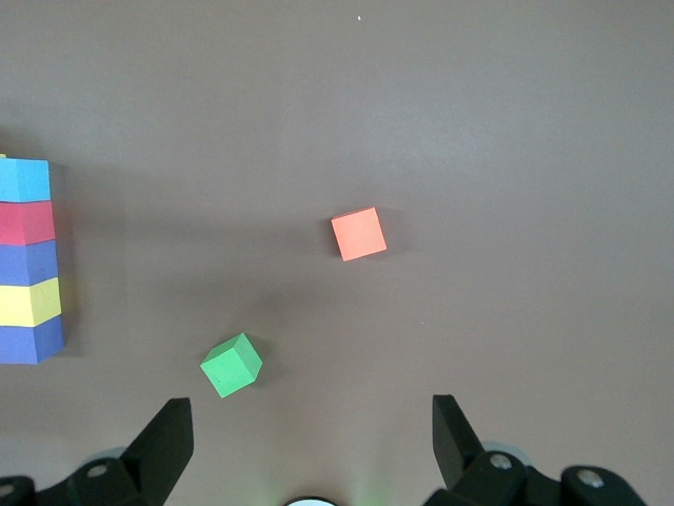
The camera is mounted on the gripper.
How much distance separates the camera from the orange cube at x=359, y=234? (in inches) around 22.0 in
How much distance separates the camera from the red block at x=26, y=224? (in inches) around 22.6 in
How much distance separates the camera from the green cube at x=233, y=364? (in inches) around 23.6 in
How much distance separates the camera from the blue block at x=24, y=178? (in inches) around 22.4 in
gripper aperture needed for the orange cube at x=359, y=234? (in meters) around 0.060 m
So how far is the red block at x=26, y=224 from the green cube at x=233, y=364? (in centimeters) around 35.4 cm
